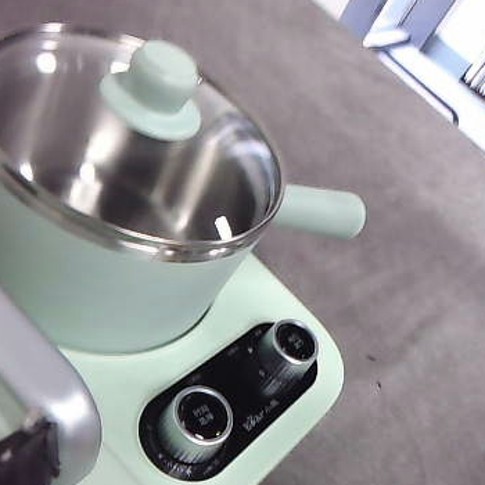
Prompt: Sorting the image centre and the lid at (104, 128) by x descending, which comes first, the centre or the object?
Response: the centre

Prompt: If you stood behind the camera looking the way it points, which hand would be on the side of the lid: left or right?
Response: left

